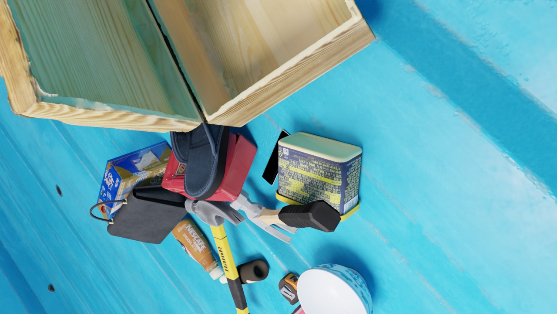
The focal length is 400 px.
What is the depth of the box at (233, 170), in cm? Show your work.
Edge pixels: (166, 167), (250, 167)
Physical size parallel to the image plane ≈ 16.4 cm
Size in pixels = 250 - 166 = 84 px
Distance from the camera = focal length × physical size / size in pixels = 400 × 16.4 / 84 = 78.1 cm
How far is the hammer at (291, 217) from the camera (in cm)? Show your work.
Edge pixels: (230, 205), (340, 219)
Physical size parallel to the image plane ≈ 18.2 cm
Size in pixels = √((340 - 230)² + (219 - 205)²) = 111 px
Distance from the camera = focal length × physical size / size in pixels = 400 × 18.2 / 111 = 65.6 cm
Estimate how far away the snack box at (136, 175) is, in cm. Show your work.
Edge pixels: (97, 200), (171, 148)
Physical size parallel to the image plane ≈ 22.2 cm
Size in pixels = √((171 - 97)² + (200 - 148)²) = 90 px
Distance from the camera = focal length × physical size / size in pixels = 400 × 22.2 / 90 = 98.7 cm
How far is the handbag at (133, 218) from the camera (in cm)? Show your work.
Edge pixels: (94, 205), (179, 222)
Physical size parallel to the image plane ≈ 20.4 cm
Size in pixels = √((179 - 94)² + (222 - 205)²) = 87 px
Distance from the camera = focal length × physical size / size in pixels = 400 × 20.4 / 87 = 93.8 cm
